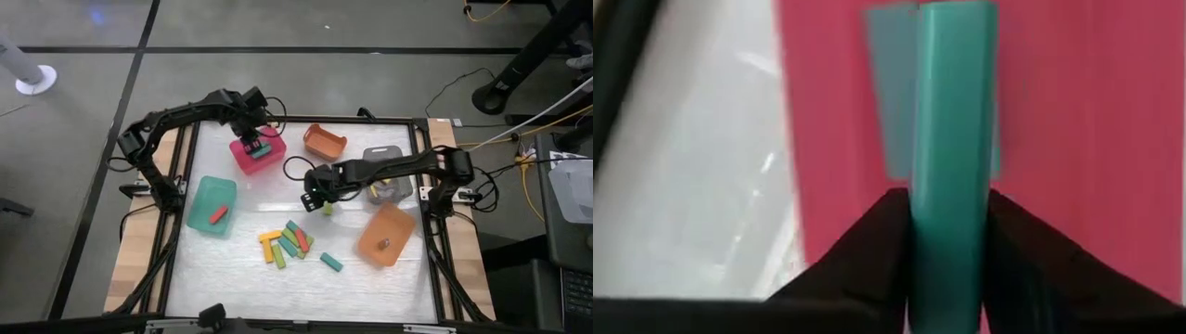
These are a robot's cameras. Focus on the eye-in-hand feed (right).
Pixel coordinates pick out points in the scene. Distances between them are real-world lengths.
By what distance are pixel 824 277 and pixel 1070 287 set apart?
3.4 centimetres

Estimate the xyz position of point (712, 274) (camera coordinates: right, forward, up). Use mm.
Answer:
(-92, 245, -56)

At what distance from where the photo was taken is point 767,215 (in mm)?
234

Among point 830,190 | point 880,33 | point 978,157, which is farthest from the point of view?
point 830,190

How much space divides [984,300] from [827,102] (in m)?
0.14

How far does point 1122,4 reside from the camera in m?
0.20

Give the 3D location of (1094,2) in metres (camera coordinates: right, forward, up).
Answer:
(0.089, 0.196, 0.071)

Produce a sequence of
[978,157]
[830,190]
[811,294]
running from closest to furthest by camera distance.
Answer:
[811,294] → [978,157] → [830,190]

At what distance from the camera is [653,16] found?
21.8cm

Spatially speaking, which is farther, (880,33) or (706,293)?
(706,293)

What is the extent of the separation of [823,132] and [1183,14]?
0.546ft

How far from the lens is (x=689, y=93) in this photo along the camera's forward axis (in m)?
0.23

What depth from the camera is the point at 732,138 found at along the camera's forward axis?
0.23 metres

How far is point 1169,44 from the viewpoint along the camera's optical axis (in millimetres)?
197

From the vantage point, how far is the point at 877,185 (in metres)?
0.22

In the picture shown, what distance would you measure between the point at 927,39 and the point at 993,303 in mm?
52

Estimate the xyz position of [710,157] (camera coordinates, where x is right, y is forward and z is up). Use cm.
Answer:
(-9.0, 23.1, 0.5)

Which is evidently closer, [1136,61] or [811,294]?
[811,294]

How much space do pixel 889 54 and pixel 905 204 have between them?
0.11 m

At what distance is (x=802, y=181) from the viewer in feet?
0.73

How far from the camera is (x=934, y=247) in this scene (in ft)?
0.28

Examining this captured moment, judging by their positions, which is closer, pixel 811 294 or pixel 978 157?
pixel 811 294
